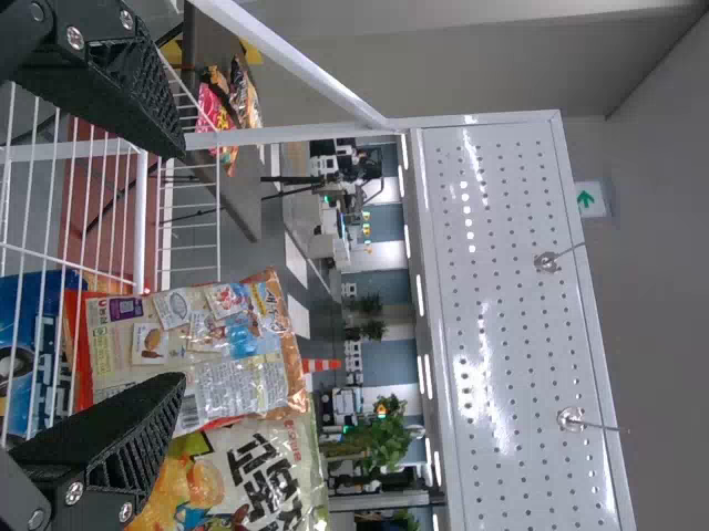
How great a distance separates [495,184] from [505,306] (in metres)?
0.148

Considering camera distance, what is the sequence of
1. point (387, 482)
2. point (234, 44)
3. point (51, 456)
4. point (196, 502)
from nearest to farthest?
point (51, 456), point (196, 502), point (234, 44), point (387, 482)

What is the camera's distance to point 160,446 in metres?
0.121

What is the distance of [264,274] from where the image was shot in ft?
1.635

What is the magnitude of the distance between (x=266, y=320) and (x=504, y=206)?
0.304 metres

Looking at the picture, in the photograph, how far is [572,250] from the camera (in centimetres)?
49.9

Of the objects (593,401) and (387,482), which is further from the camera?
(387,482)

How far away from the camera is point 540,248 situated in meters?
0.503

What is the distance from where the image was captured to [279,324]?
475 mm

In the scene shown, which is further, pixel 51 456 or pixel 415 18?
pixel 415 18

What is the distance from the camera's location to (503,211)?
51.5 centimetres

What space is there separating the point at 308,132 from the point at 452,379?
34.3cm

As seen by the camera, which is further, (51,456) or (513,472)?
(513,472)

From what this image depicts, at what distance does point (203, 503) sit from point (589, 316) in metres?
0.446

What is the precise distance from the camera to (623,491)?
0.448 metres

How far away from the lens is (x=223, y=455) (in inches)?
17.04

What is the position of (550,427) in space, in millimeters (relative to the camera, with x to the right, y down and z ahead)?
(203, 177, 463)

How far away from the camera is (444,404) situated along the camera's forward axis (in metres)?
0.473

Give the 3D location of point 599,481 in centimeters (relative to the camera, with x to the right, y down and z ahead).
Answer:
(25.0, 22.9, 45.0)

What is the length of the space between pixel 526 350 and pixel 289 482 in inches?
11.36

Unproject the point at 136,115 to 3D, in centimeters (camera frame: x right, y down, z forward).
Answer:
(-6.4, -4.3, 12.5)

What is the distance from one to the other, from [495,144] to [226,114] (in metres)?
1.073

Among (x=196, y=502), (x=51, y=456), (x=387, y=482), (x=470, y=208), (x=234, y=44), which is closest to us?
(x=51, y=456)
